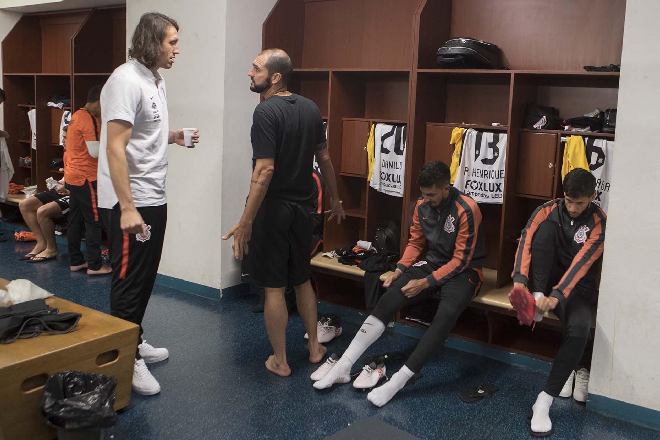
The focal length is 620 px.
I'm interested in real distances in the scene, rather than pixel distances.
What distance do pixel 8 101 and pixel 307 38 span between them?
3693 mm

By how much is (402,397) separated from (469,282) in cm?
66

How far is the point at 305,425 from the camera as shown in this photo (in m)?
2.54

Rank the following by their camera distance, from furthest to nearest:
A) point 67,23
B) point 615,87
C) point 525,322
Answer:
point 67,23 → point 615,87 → point 525,322

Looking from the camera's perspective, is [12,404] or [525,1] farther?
[525,1]

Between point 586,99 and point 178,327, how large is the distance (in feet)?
8.81

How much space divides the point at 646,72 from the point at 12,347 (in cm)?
262

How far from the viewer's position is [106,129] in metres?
2.43

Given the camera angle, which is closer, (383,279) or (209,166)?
(383,279)

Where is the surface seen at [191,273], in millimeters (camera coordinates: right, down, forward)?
(-969, 378, 4332)

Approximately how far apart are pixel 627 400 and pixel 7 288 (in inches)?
109

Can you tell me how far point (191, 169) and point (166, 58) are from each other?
1.65m

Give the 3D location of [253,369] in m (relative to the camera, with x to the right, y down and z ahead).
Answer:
(-0.38, 0.75, 3.08)

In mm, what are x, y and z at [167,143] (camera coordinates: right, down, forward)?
(-717, -338, 2729)

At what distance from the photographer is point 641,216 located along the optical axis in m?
2.54

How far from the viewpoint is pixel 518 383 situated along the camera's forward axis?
10.00ft

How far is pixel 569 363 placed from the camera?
263cm

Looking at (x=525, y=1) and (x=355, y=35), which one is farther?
(x=355, y=35)

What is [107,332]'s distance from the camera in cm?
238

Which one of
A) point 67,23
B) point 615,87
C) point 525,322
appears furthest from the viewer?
point 67,23

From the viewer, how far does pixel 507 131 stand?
3.35 metres

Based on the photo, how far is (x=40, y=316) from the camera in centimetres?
239

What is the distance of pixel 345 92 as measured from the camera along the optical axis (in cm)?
402
